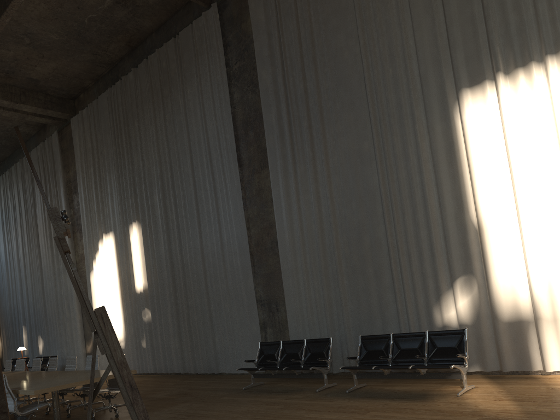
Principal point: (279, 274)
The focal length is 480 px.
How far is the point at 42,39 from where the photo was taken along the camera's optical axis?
12.8m

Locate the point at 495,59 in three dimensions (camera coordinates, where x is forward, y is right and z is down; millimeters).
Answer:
(7052, 3165, -3164)

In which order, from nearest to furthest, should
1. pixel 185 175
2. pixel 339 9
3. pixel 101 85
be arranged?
pixel 339 9 → pixel 185 175 → pixel 101 85

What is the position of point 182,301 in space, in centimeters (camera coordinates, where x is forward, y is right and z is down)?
(1250, -252, 68)

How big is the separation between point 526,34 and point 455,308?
410 centimetres

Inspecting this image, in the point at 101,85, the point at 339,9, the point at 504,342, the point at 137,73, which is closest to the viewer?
the point at 504,342

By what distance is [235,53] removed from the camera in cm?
1104

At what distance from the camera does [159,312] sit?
13197mm

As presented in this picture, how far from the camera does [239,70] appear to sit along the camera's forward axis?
10990mm

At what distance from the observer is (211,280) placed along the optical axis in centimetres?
1169

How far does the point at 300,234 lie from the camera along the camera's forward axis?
31.7 feet

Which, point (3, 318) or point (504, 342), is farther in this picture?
point (3, 318)

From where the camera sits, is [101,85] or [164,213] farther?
[101,85]

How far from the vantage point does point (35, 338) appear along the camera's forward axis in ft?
62.1

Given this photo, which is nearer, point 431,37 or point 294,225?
point 431,37

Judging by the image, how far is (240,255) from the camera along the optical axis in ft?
35.9

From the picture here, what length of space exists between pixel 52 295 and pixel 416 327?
1443 centimetres

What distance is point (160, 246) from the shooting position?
1308cm

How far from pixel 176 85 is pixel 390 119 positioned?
6.47 meters

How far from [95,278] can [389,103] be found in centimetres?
1104

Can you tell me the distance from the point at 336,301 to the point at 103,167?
948cm

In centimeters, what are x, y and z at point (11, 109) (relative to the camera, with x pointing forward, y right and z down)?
(1551, -868, -535)

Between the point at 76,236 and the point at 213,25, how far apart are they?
29.2ft
